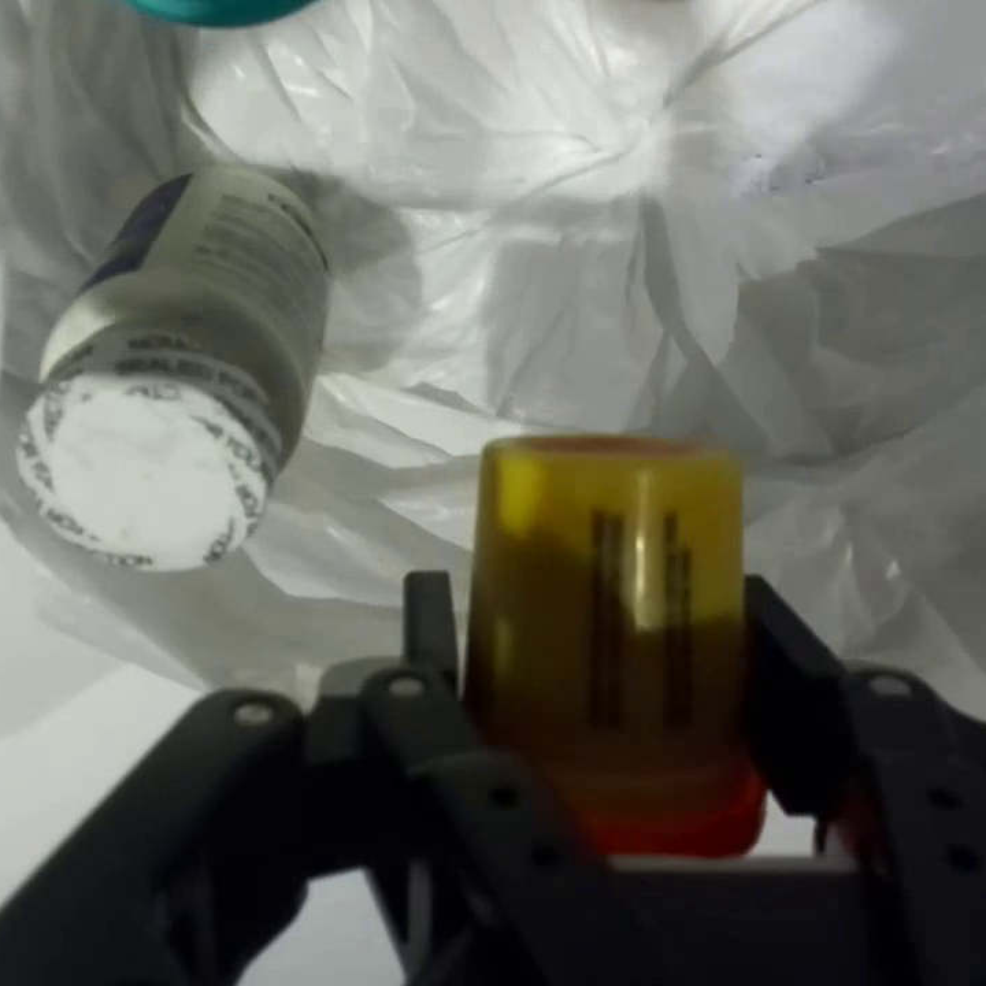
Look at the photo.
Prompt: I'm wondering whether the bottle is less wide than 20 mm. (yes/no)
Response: no

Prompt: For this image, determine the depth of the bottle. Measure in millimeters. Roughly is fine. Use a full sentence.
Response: The distance from the camera to the bottle is 153 mm.

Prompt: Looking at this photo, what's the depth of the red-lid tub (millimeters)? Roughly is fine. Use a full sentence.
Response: The distance from the camera to the red-lid tub is 145 mm.

